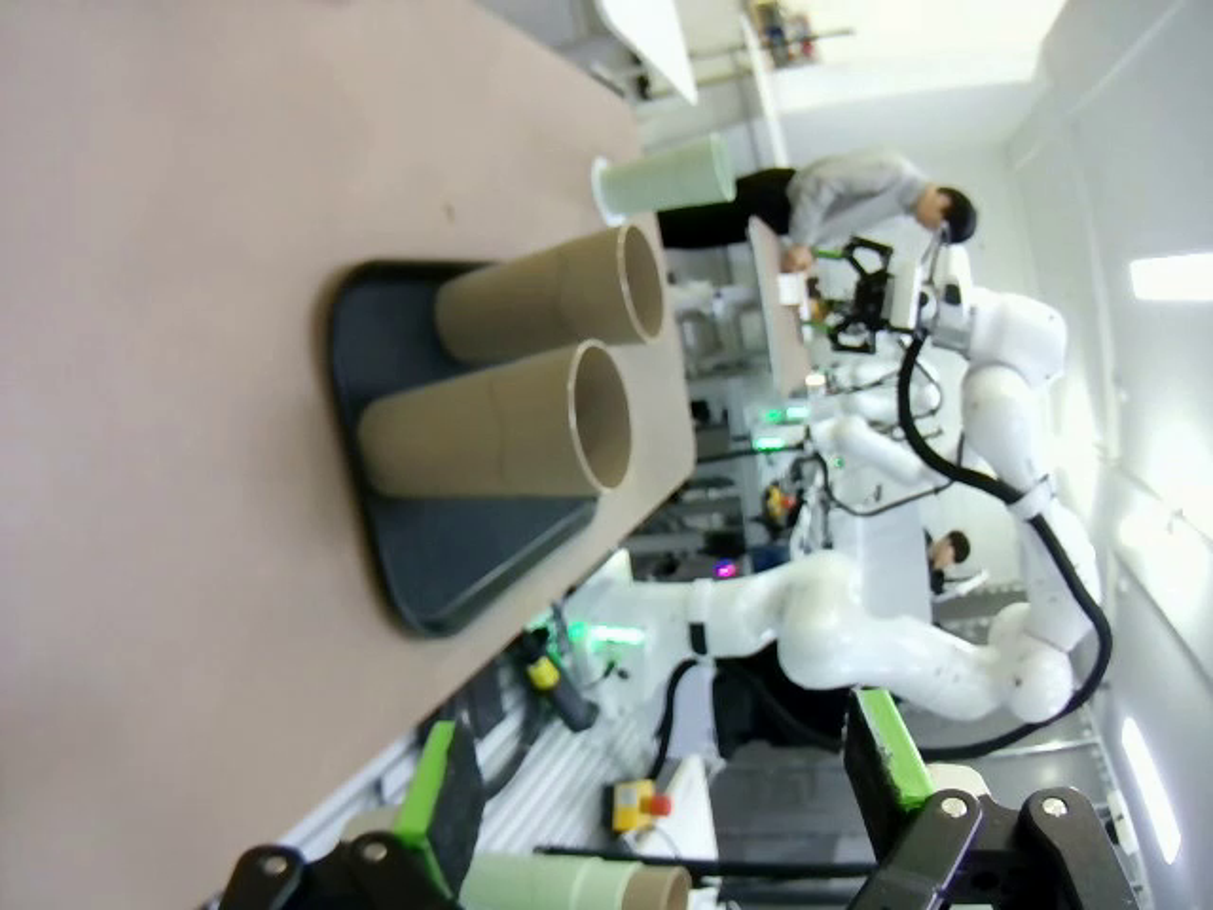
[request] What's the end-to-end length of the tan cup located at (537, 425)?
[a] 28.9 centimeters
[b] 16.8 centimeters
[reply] b
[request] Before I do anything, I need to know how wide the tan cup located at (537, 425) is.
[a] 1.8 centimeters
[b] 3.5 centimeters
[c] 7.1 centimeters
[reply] c
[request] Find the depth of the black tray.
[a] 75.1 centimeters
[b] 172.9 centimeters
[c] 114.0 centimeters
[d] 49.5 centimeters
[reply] d
